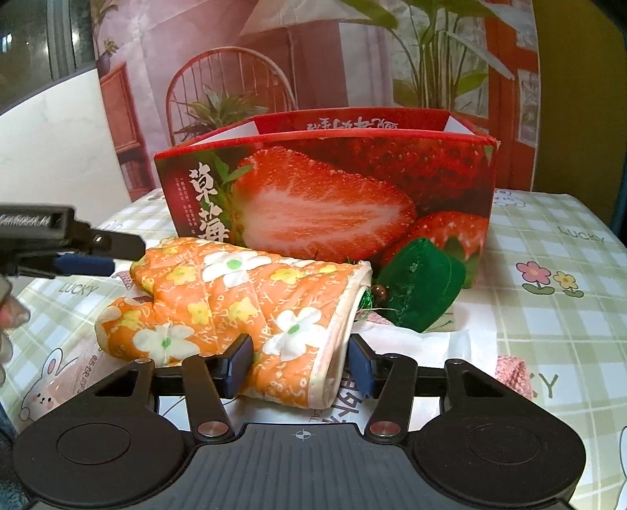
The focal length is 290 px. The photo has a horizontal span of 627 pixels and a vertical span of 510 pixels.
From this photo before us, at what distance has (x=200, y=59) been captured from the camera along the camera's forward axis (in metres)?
0.55

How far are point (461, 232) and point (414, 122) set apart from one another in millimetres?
231

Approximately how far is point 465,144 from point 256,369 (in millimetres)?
188

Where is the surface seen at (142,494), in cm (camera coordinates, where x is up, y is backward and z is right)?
(-3.8, -3.4, -2.7)

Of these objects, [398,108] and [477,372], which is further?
[398,108]

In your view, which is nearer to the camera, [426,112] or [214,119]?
[426,112]

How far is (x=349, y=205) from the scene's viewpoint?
0.721 ft

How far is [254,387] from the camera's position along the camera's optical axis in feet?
0.43

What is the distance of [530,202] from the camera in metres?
0.36

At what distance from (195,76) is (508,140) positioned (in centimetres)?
72.7

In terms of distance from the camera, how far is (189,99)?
633 millimetres

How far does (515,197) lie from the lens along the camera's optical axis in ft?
1.24

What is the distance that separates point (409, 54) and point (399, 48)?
2.1 cm

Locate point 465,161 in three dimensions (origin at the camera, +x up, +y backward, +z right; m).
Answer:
(0.077, -0.167, 0.112)

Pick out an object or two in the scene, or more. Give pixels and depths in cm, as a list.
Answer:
- orange floral oven mitt (234,298): 16.5 cm
- open red strawberry box (333,188): 21.6 cm
- printed backdrop (313,51): 46.2 cm

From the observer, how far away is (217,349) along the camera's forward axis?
0.517 feet

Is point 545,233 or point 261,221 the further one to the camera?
point 545,233

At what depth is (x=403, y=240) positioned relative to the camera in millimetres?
221
